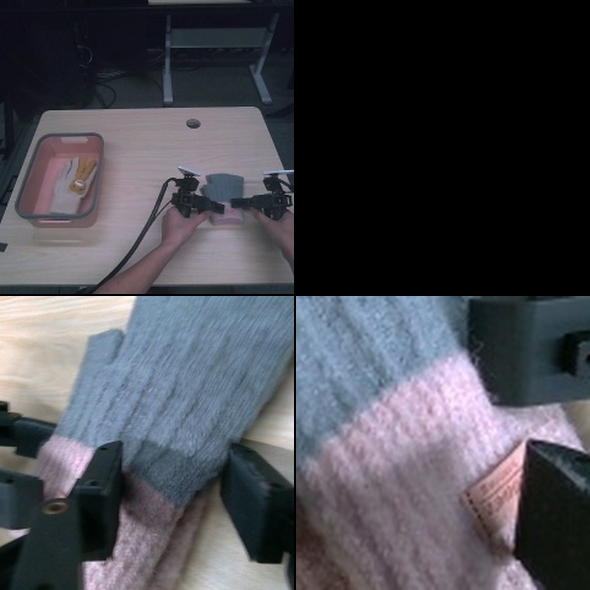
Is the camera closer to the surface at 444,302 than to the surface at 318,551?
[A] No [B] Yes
[A]
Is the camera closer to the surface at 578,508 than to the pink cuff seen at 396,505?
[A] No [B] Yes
[B]
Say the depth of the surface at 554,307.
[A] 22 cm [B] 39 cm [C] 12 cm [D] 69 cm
[C]
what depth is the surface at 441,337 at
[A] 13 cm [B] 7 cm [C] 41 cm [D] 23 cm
[A]
